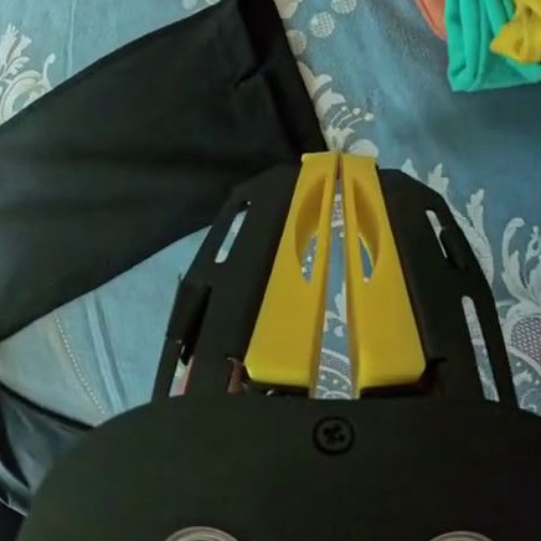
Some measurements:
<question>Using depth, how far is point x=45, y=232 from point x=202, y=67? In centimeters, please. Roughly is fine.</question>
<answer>24</answer>
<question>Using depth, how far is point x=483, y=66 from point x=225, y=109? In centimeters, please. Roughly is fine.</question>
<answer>19</answer>
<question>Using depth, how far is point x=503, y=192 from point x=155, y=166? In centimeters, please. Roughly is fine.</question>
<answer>27</answer>
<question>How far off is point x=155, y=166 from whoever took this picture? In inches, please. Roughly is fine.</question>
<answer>11</answer>
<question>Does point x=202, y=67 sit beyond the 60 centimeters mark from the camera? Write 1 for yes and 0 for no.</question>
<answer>0</answer>
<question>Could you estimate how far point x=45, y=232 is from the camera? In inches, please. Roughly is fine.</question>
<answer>13</answer>
